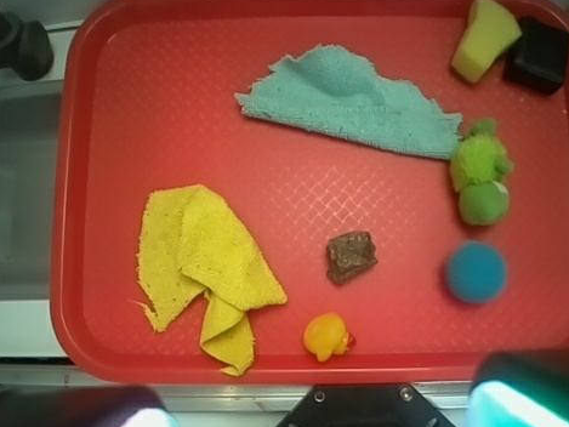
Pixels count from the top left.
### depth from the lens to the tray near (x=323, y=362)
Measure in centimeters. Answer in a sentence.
The tray near (x=323, y=362) is at a depth of 28.2 cm.

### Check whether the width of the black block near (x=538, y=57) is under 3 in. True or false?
True.

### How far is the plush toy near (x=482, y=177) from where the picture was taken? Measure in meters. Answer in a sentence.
Measured from the camera, the plush toy near (x=482, y=177) is 0.270 m away.

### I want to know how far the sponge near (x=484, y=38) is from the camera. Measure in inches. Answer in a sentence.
Looking through the camera, the sponge near (x=484, y=38) is about 11.3 in away.

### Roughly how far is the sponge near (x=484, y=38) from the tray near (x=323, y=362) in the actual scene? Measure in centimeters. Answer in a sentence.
The real-world distance between the sponge near (x=484, y=38) and the tray near (x=323, y=362) is approximately 26.7 cm.

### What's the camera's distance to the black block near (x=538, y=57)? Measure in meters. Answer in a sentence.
In camera coordinates, the black block near (x=538, y=57) has a depth of 0.289 m.

